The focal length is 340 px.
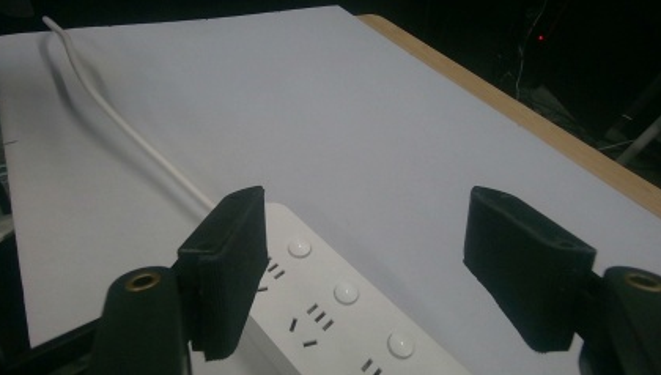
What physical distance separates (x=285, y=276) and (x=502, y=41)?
7.014 ft

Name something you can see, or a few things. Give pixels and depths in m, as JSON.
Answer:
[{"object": "strip", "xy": [342, 312], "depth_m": 0.198}]

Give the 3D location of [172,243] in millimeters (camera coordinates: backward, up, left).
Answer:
(-247, -41, 115)

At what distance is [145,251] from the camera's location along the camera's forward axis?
240 mm

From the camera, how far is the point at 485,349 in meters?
0.230

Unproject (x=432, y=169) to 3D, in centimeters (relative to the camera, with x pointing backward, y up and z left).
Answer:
(-35.2, 1.9, -10.4)

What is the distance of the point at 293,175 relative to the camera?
0.315 meters

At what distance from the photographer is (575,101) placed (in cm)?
172.4

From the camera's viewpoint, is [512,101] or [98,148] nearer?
[98,148]

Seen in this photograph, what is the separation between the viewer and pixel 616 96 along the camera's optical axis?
1.555 m

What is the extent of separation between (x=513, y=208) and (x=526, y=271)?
16 mm

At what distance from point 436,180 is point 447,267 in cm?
10.0

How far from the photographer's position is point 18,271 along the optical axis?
21.8 centimetres

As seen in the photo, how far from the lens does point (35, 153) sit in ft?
0.935

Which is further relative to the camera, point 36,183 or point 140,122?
point 140,122

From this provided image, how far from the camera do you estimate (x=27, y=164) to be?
27.5cm

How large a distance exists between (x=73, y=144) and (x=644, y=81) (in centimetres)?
198.7

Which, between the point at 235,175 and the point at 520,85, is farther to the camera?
the point at 520,85
